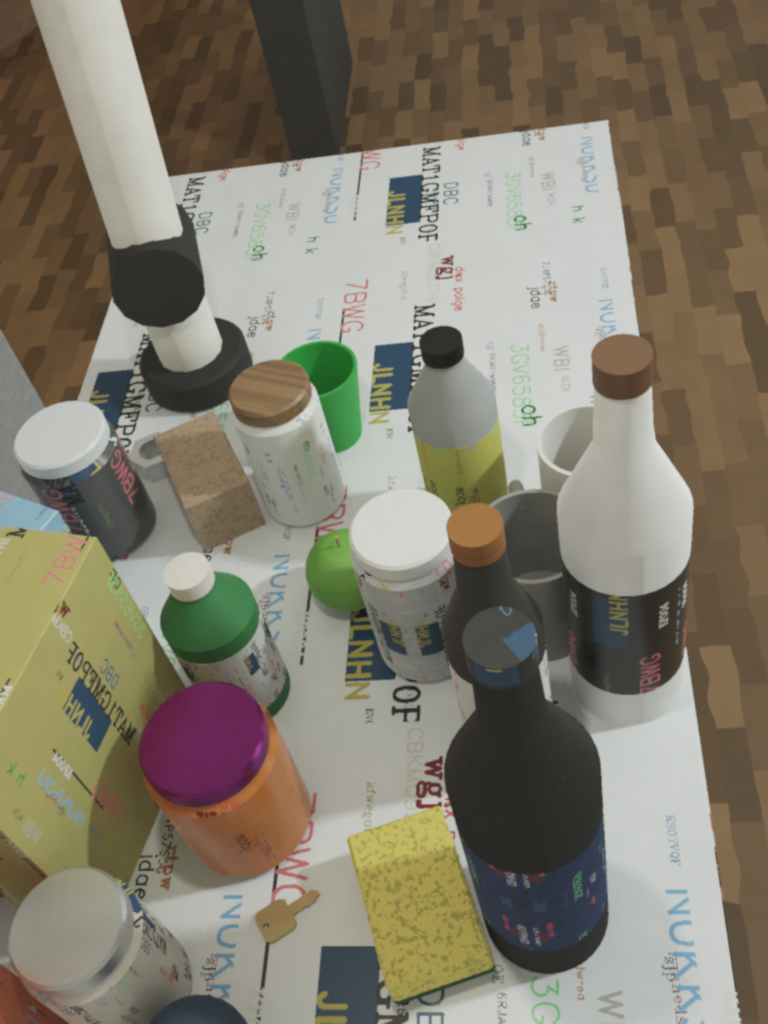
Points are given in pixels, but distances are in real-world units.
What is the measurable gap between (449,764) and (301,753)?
0.261m

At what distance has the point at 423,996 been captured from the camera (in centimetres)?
64.5

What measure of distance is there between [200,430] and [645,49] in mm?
2024

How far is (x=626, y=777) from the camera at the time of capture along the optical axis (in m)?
0.712

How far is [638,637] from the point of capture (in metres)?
0.655

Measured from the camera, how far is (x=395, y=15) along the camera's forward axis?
283.5 cm

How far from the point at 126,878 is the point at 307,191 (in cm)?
79.2

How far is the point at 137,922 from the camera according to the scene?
60.5 centimetres

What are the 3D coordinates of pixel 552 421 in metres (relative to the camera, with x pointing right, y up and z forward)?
(0.121, 0.065, 0.779)

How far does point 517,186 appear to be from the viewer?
116.1cm

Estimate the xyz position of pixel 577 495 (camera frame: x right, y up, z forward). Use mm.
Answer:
(107, 9, 600)

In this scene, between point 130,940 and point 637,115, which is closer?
point 130,940

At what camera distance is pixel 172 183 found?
50.69 inches

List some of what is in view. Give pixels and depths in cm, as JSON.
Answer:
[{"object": "bottle", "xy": [456, 424], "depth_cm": 76.1}, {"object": "jar", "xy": [225, 778], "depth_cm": 63.2}]

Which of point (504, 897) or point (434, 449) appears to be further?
point (434, 449)

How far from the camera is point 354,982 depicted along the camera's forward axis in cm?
65.8

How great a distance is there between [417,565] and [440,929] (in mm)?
216
